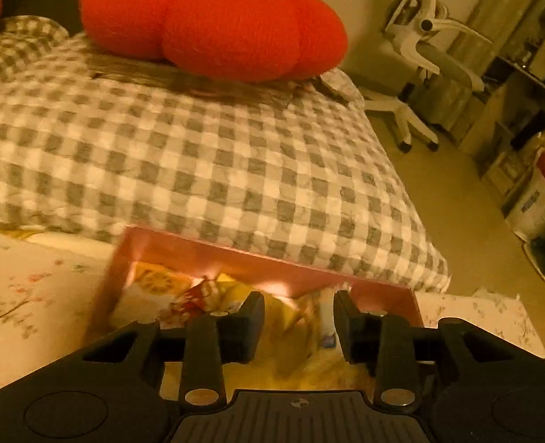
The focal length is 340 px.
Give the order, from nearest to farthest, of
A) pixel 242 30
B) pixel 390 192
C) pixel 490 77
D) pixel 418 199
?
pixel 242 30, pixel 390 192, pixel 418 199, pixel 490 77

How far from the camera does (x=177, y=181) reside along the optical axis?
265 mm

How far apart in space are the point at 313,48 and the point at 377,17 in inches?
71.99

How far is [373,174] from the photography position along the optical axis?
0.356m

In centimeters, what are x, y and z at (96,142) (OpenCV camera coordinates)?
(-14.8, -6.4, 24.7)

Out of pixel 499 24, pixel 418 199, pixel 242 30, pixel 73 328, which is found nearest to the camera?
pixel 73 328

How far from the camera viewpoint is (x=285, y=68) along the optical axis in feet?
1.055

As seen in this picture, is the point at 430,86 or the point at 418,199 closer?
the point at 418,199

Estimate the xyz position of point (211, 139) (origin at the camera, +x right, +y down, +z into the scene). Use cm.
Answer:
(-5.6, -7.4, 29.5)

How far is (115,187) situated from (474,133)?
219.5cm

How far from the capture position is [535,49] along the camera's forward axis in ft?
5.018

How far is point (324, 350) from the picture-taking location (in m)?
0.204

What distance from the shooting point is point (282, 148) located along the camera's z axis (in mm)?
321

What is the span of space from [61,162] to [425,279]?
0.386m

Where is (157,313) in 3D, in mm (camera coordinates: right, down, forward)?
(-84, 66, 226)

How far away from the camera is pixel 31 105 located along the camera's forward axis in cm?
24.3

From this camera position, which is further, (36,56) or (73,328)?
(36,56)

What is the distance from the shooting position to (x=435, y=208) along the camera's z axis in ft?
4.086

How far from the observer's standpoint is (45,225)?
9.50 inches

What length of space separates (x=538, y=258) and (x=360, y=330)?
165.1 centimetres

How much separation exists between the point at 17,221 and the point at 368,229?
0.326 metres

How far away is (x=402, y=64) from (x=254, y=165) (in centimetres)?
205.6

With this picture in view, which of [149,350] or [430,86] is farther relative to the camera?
[430,86]
